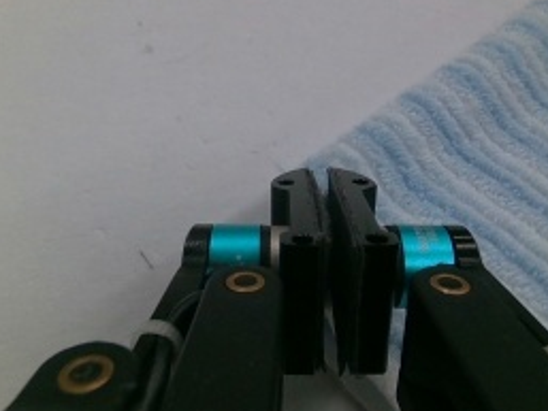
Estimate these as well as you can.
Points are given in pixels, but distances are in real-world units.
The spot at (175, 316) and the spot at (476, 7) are 175 millimeters apart.
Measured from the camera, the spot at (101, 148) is 121 millimeters away.
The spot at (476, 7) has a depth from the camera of 181 millimeters.
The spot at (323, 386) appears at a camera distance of 87 millimeters.
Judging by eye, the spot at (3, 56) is 133 millimeters from the camera.
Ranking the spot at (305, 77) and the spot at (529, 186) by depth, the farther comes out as the spot at (305, 77).
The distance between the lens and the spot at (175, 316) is 69 millimeters.
